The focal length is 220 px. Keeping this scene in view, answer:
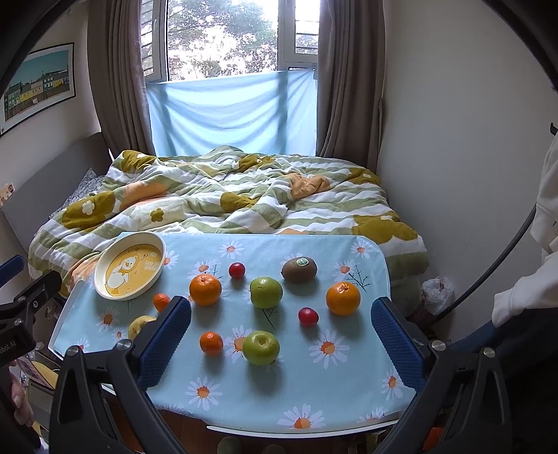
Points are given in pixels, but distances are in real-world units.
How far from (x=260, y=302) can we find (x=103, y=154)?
5.986 feet

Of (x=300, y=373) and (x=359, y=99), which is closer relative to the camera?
(x=300, y=373)

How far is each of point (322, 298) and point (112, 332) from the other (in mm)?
414

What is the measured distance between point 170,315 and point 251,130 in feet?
5.337

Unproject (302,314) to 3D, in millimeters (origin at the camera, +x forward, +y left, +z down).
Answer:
(326, -37, 121)

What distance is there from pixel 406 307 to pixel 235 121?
1571mm

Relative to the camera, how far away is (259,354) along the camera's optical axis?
255mm

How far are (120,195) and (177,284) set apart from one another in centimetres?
79.4

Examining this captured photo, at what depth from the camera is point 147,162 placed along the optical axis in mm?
989

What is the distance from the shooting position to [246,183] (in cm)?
107.7

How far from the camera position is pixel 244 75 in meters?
1.182

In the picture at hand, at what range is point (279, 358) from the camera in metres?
0.290

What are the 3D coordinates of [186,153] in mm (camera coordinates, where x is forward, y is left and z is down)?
(1549, 767, -698)

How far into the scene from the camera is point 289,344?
0.307m

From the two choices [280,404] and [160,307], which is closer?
[280,404]

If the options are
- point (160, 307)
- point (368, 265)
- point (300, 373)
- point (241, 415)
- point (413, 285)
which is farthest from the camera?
point (413, 285)

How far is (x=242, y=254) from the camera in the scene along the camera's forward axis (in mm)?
453

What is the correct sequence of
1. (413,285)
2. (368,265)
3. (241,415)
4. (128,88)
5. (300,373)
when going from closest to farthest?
1. (241,415)
2. (300,373)
3. (368,265)
4. (413,285)
5. (128,88)

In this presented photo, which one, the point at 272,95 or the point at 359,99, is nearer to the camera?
the point at 359,99

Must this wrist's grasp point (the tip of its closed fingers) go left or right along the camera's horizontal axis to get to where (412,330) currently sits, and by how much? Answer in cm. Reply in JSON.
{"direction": "right", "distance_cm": 5.7}

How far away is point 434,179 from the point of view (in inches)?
28.78

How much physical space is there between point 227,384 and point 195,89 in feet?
5.653

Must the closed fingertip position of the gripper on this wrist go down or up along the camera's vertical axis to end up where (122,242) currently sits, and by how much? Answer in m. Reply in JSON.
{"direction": "up", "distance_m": 0.028}

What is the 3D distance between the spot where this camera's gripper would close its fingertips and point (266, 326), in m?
0.229

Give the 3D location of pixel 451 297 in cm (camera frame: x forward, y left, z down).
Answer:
(59.8, -65.4, 22.4)

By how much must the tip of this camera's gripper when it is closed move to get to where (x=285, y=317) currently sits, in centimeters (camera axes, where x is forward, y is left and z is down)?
(21.5, -0.9, 9.6)

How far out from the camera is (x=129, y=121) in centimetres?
112.3
